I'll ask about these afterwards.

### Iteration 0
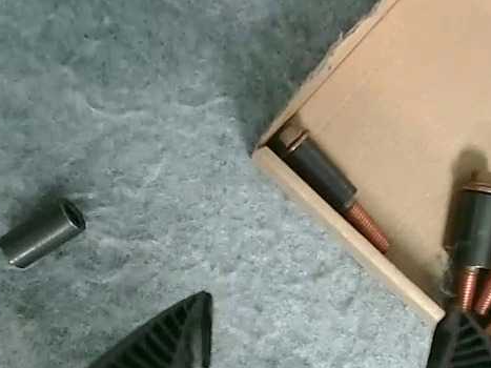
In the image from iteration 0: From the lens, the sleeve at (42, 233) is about 21.1 cm away.

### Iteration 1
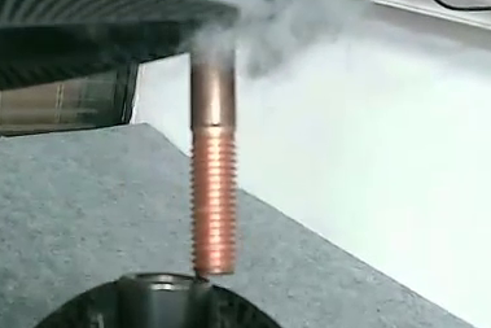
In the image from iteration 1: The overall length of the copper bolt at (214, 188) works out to 4.8 cm.
